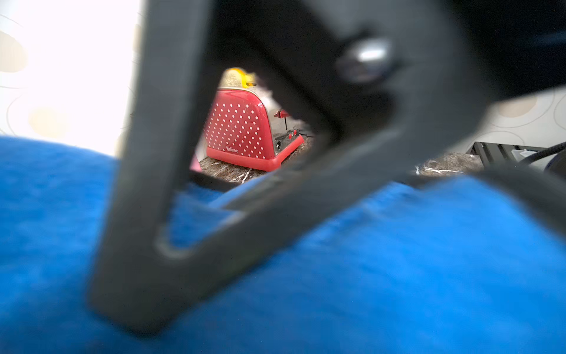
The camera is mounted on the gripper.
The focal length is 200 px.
Need depth of the spot at pixel (280,145) from the camera. [cm] 51.8 centimeters
Need depth of the spot at pixel (266,154) from the camera. [cm] 49.7 centimeters
Need depth of the spot at pixel (126,59) from the camera. [cm] 46.7 centimeters
Need depth of the spot at pixel (90,46) from the camera. [cm] 41.2 centimeters
Need depth of the spot at pixel (74,54) from the camera. [cm] 39.5 centimeters
